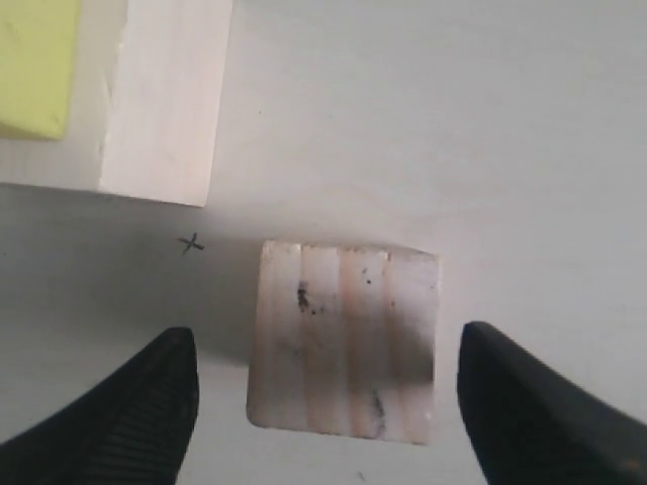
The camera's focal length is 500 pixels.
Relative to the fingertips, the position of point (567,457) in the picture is lower.
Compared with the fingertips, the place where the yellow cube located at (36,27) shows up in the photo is higher.
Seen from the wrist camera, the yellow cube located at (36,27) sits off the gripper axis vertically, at 7.5 centimeters up.
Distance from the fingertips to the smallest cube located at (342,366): 1.4 centimeters.
